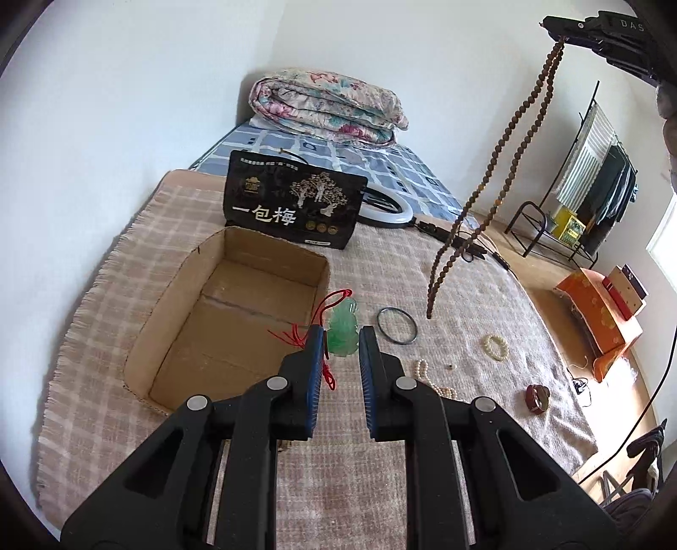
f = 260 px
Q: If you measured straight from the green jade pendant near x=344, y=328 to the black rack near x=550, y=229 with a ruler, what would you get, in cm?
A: ~235.4 cm
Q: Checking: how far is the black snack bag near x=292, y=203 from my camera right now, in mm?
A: It's roughly 428 mm from the lens.
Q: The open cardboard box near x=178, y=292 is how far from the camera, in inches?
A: I'd say 10.3 in.
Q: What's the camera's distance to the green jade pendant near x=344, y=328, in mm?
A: Its depth is about 123 mm.
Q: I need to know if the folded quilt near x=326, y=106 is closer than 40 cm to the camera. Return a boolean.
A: False
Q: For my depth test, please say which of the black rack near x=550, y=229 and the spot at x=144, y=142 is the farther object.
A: The black rack near x=550, y=229 lies farther out.
